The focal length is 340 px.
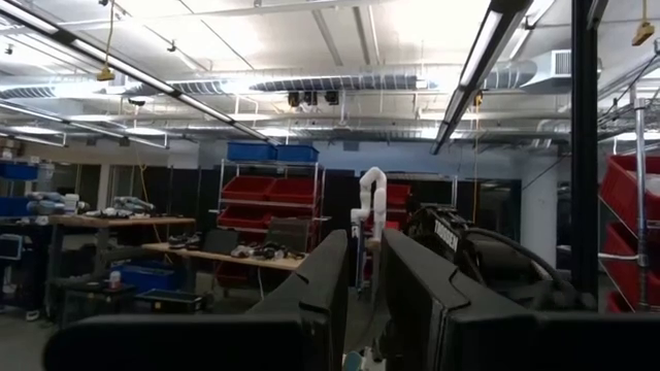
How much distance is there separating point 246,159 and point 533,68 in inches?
126.59

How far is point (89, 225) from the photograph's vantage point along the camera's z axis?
9.976 feet

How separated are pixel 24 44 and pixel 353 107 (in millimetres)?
3961

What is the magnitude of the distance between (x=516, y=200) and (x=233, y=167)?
403.0cm

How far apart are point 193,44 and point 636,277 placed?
164.17 inches

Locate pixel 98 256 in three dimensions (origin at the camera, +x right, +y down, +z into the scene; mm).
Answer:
(-2146, 622, 3038)

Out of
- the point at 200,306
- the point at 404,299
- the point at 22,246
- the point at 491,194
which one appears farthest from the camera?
the point at 491,194

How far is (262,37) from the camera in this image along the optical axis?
356.7 cm

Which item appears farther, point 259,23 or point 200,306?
point 259,23

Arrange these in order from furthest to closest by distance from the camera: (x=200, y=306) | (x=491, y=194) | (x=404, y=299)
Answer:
(x=491, y=194)
(x=200, y=306)
(x=404, y=299)

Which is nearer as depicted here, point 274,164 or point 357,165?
point 274,164

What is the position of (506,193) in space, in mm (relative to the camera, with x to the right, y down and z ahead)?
(2581, 70, 4904)

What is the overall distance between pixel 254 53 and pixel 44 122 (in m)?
3.937

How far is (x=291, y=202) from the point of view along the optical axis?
141.71 inches

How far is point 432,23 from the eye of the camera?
10.300ft

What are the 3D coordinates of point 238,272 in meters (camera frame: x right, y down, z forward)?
(-0.959, 0.865, 3.427)

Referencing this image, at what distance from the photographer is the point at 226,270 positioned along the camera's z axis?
3482 millimetres

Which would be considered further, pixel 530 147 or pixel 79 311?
pixel 530 147

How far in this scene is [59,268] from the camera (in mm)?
3167

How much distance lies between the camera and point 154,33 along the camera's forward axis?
3555 mm

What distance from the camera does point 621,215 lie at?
1.488m

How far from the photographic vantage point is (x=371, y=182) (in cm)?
282.2

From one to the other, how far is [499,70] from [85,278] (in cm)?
431.6
